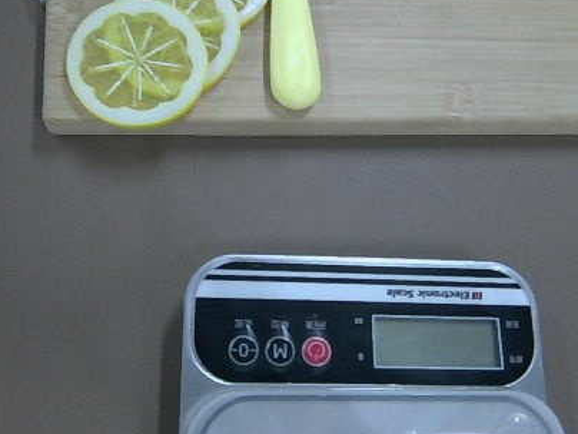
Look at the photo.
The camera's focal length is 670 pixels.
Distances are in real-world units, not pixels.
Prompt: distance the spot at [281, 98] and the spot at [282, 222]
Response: 5.4 centimetres

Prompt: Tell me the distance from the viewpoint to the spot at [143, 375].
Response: 26.7 centimetres

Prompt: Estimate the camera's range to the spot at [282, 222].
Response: 29.6 centimetres

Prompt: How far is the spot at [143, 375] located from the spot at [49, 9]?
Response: 16.3 centimetres

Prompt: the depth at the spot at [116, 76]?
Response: 27.6 centimetres

